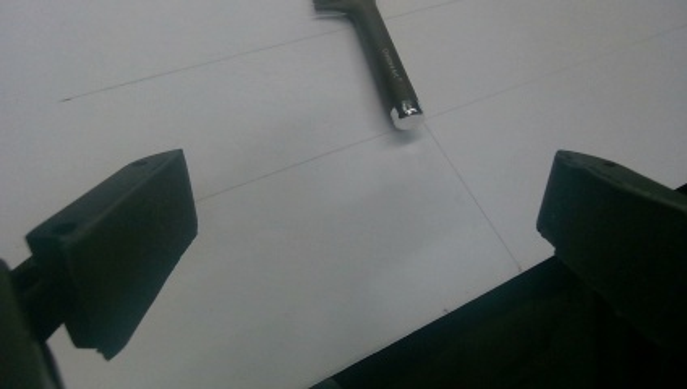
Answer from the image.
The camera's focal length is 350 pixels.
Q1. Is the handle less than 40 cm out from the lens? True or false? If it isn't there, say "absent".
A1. true

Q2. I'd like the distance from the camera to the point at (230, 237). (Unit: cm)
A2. The camera is 18 cm from the point at (230, 237).

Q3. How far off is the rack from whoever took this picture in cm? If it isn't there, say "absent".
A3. absent

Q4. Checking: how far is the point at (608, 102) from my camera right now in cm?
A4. Its depth is about 25 cm.

